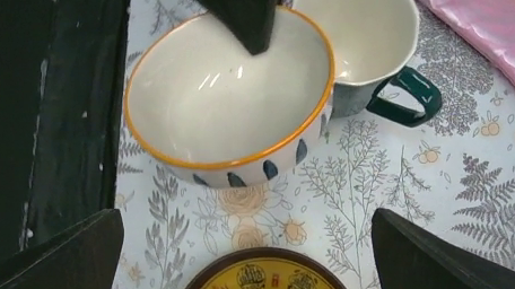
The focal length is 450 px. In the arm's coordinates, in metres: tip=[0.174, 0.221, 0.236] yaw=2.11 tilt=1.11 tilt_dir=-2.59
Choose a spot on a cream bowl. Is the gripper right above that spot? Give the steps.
Cream bowl: at (230, 117)
Where the gripper would land: (255, 248)
Error right in the image ≈ -0.012 m
Error up in the image ≈ 0.073 m
Image right, in the arm's axes = (cos(yaw), sin(yaw)) = (cos(2.11), sin(2.11)) = (-0.513, 0.858)
Image up, in the arm's axes = (-sin(yaw), cos(yaw)) = (-0.858, -0.513)
Move = error right × image right + error up × image up = -0.012 × (-0.513, 0.858) + 0.073 × (-0.858, -0.513) = (-0.056, -0.048) m
New position = tip + move = (0.174, 0.221) + (-0.056, -0.048) = (0.118, 0.173) m
Length of the move = √((-0.056)² + (-0.048)²) = 0.074 m
Lined up (within 0.02 m)? 0.074 ≥ 0.02, so no
